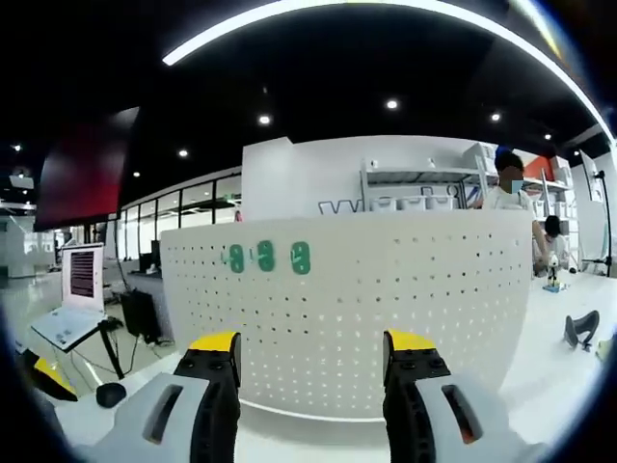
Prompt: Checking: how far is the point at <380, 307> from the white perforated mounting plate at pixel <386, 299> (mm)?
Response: 13 mm

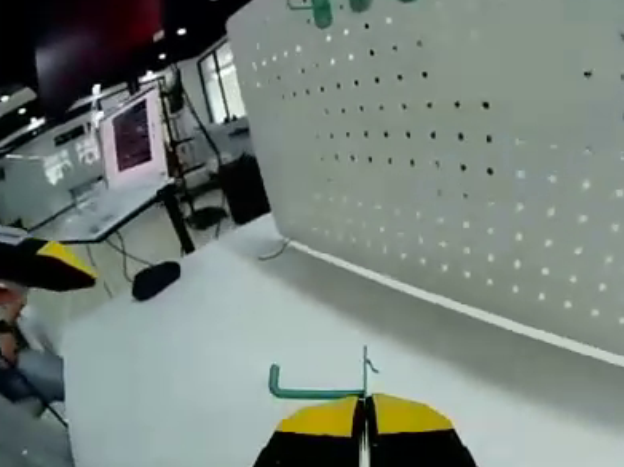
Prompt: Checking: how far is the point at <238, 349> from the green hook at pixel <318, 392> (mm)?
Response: 119 mm

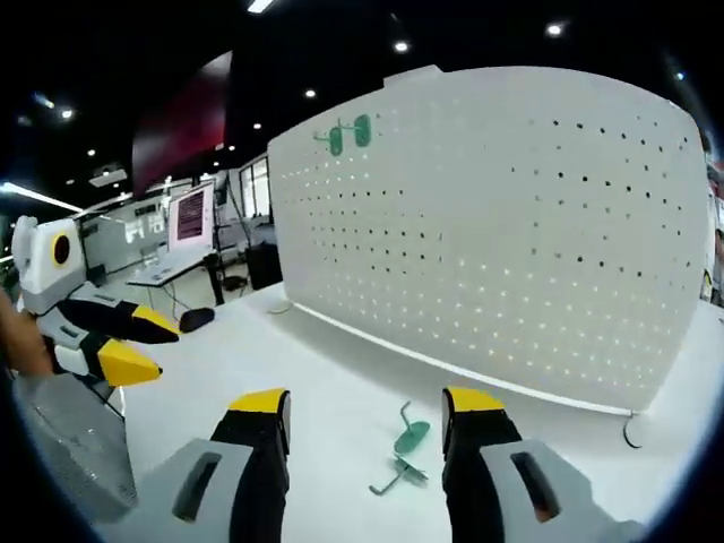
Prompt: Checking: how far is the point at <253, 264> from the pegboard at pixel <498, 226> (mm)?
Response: 2753 mm

